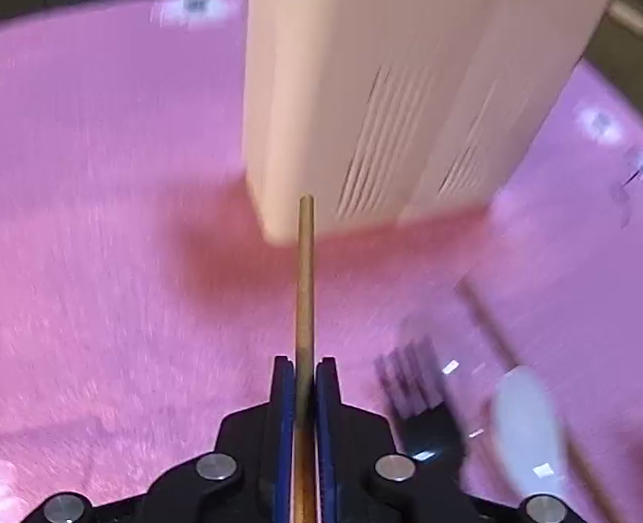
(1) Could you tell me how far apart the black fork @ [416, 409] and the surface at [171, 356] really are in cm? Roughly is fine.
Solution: 10 cm
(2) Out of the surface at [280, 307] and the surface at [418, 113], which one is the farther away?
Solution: The surface at [280, 307]
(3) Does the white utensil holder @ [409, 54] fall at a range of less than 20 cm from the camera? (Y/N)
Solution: Y
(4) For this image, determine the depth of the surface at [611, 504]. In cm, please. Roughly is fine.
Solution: 17 cm
